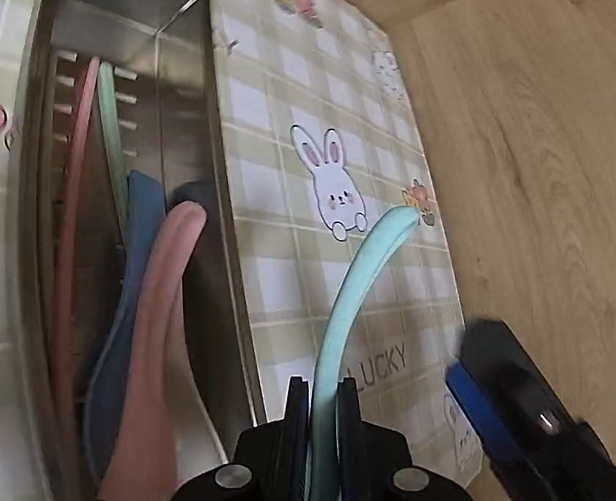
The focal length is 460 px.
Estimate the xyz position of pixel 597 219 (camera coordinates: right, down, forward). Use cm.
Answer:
(31.9, -3.9, 43.0)

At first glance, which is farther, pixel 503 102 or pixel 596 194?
pixel 503 102

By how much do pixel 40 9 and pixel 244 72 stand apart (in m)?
0.177

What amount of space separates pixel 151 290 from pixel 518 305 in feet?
1.435

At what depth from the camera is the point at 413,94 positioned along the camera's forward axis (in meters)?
0.573

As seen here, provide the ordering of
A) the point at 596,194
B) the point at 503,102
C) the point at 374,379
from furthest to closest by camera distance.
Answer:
the point at 503,102 → the point at 596,194 → the point at 374,379

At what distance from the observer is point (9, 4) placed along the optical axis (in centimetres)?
16.3

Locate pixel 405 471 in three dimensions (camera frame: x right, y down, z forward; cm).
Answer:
(1.8, 4.2, 7.8)

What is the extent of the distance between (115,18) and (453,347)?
434 millimetres

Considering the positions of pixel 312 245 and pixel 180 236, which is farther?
pixel 312 245

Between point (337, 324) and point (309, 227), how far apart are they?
18.5cm

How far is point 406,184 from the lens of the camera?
18.88 inches

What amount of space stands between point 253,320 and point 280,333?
0.073 feet

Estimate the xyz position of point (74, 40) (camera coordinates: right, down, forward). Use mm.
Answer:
(-119, -109, 193)

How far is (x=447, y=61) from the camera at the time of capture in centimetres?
54.5

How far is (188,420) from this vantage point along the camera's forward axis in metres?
0.172

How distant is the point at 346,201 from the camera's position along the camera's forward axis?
36.4 centimetres

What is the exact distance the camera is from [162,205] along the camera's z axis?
0.197 m

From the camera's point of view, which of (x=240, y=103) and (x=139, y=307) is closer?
(x=139, y=307)

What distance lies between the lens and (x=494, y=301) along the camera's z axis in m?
0.500

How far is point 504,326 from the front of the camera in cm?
13.1

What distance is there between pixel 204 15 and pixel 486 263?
0.419 m

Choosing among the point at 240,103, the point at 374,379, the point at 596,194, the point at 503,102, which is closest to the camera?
the point at 240,103
